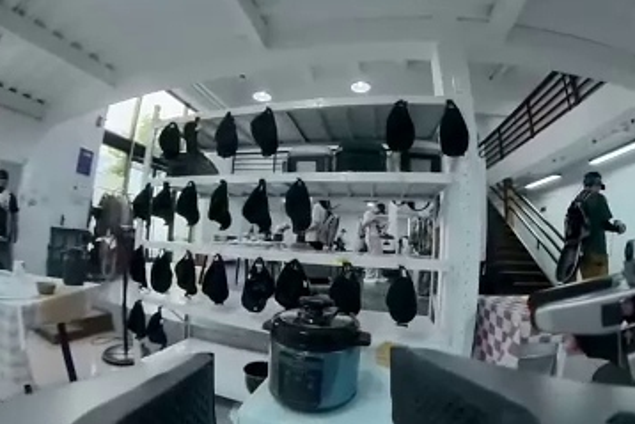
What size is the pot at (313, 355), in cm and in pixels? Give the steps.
True span ~ 29.6 cm
Opposite edges: (317, 296), (321, 410)
Span in pixels = sqrt((321 - 317)**2 + (410 - 296)**2) = 114 px
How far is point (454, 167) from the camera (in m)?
1.370
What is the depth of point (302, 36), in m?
2.028
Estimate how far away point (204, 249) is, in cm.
150.5
